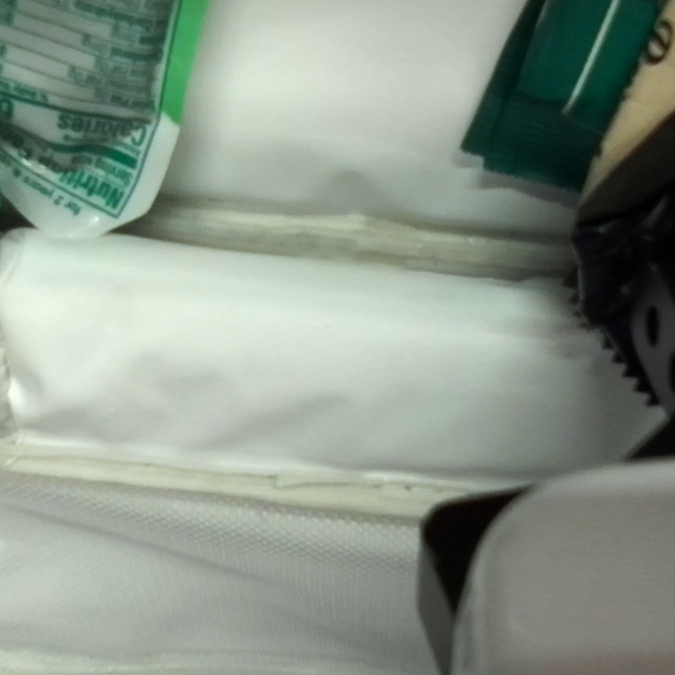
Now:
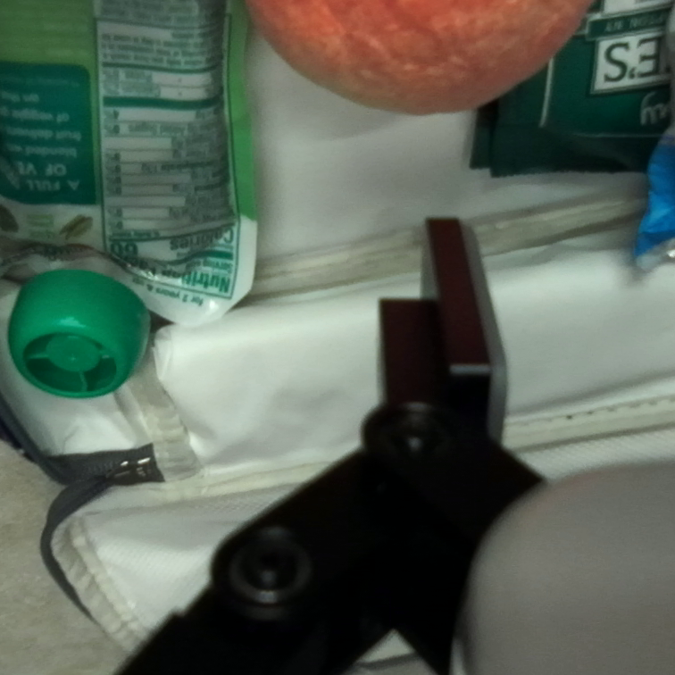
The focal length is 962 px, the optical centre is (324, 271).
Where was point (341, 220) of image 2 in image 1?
[288, 172]
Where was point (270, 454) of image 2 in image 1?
[109, 436]
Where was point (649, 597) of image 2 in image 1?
on the gripper
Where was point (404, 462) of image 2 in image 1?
on the gripper
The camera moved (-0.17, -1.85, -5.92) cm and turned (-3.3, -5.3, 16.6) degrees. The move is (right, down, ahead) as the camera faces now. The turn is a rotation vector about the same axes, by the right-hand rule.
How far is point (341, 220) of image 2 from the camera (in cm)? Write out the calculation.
Same point in image 1: (288, 172)
Lens distortion: small
Corrected for the turn = (288, 172) rotated by (3.3, 5.3, -16.6) degrees = (341, 118)
Disparity in y = 118 − 220 = -102 px
Pixels from centre = 118 − 271 = -153 px
Depth = (focal length × move down − pixels from centre × move ahead) ÷ disparity = (962 × (-1.85) − (-153) × (-5.92)) ÷ (-102) = (-1779.7 − 905.76) ÷ (-102) = -2685.46 ÷ (-102) = 26.3 cm
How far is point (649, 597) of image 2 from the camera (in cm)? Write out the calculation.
Same point in image 1: it moves with the camera, so can't triangulate
Estimated depth ≈ 7.0 cm
